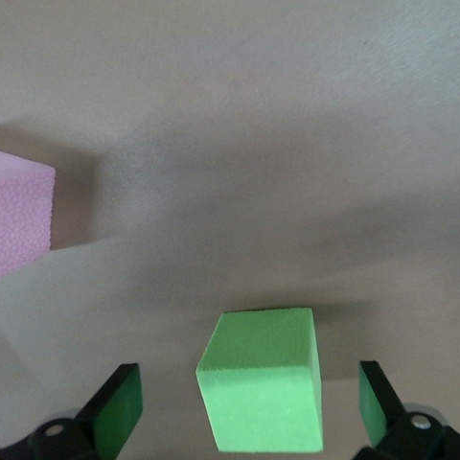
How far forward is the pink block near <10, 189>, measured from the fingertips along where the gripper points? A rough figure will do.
5 cm.
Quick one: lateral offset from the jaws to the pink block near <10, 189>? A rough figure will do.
13 cm to the left.
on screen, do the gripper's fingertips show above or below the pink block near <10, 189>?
Below.
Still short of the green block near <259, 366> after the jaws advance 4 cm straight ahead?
No.
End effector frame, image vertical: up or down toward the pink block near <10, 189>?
Up.
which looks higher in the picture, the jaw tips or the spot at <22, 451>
The jaw tips.
